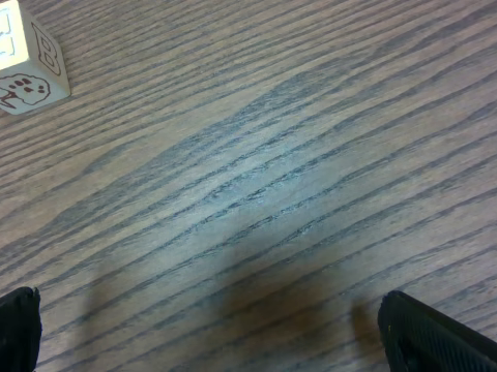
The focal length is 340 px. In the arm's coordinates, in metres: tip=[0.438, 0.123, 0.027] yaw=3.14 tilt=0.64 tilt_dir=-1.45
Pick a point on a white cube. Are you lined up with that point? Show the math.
White cube: pixel (7, 57)
Where the gripper would land if it went straight down: (227, 293)
Offset right in the image ≈ -0.081 m
Offset up in the image ≈ 0.088 m
Image right, in the arm's axes = (cos(yaw), sin(yaw)) = (cos(3.14), sin(3.14)) = (-1.000, 0.002)
Image up, in the arm's axes = (-sin(yaw), cos(yaw)) = (-0.002, -1.000)
Move = offset right × image right + offset up × image up = -0.081 × (-1.000, 0.002) + 0.088 × (-0.002, -1.000) = (0.081, -0.088) m
New position = tip + move = (0.438, 0.123) + (0.081, -0.088) = (0.519, 0.035) m
Length of the move = √(0.081² + (-0.088)²) = 0.120 m
Lined up (within 0.02 m)? 0.120 ≥ 0.02, so no
